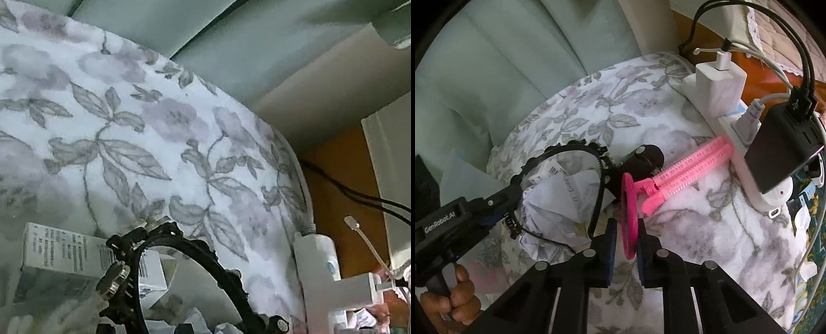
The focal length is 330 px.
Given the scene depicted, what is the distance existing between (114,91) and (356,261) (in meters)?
0.290

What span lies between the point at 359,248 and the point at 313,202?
86mm

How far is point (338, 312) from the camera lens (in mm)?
278

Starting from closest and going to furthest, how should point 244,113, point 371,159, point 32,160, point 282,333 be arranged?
point 32,160 → point 282,333 → point 371,159 → point 244,113

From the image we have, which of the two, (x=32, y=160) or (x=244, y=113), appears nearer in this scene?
(x=32, y=160)

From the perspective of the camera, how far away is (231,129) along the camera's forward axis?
0.363 meters

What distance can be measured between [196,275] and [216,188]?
3.51 inches

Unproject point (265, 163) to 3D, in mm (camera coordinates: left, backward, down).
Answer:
(-69, -377, -6)

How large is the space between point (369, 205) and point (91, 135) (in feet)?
0.928

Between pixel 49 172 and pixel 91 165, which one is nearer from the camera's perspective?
pixel 49 172

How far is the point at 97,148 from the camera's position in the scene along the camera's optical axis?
22.7cm

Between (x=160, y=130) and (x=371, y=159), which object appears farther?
(x=371, y=159)

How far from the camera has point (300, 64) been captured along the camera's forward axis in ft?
1.192

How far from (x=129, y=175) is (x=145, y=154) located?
0.091 feet

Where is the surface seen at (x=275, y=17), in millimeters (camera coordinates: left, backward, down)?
(-70, -284, -144)

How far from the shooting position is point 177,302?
203 mm

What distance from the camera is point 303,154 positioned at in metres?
0.432

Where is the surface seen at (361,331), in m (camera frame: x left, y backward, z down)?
(-0.154, -0.256, 0.140)

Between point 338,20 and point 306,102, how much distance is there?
130 millimetres

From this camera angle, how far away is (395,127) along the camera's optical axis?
1.106 feet

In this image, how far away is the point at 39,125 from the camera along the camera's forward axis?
0.205m

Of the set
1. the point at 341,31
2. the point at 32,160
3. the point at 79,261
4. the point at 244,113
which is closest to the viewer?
the point at 79,261

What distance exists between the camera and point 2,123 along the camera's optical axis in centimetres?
18.8
